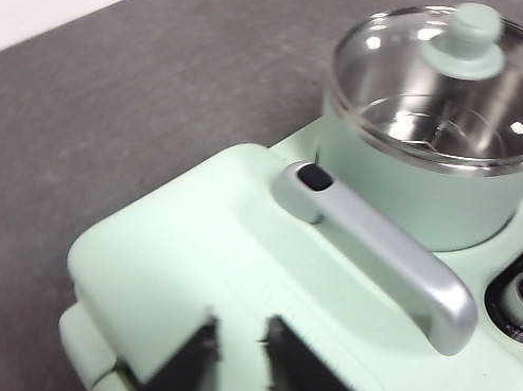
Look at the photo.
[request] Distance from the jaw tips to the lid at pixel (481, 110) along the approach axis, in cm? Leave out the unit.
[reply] 27.3
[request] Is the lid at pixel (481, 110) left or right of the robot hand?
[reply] right
